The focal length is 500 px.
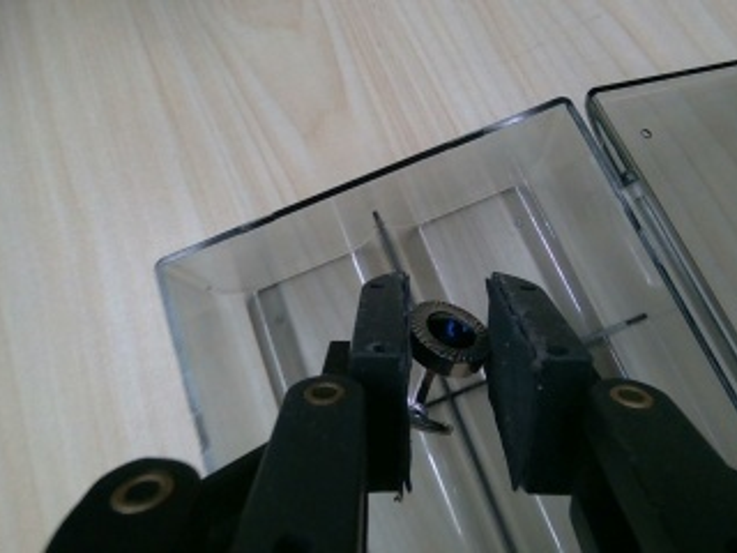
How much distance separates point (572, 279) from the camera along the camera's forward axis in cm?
16.5

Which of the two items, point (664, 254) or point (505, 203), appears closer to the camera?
point (664, 254)

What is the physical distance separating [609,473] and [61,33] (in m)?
0.269

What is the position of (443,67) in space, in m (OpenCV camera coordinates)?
(0.029, -0.082, 0.194)

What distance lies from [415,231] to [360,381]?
11.0 centimetres

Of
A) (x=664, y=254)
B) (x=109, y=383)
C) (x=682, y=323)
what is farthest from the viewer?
(x=109, y=383)

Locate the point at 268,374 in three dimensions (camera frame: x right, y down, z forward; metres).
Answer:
(-0.034, 0.033, 0.173)

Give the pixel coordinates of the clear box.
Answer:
(291, 277)

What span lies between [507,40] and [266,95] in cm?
9.8

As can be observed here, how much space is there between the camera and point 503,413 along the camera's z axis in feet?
0.286

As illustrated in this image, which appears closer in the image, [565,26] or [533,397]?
[533,397]

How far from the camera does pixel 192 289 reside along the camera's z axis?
6.14 inches

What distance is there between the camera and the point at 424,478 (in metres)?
0.156

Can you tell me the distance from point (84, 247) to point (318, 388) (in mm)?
164

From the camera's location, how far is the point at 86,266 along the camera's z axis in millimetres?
195

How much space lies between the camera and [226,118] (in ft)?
0.666

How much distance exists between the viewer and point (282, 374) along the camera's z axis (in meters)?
0.172

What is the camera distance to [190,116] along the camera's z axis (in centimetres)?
20.6
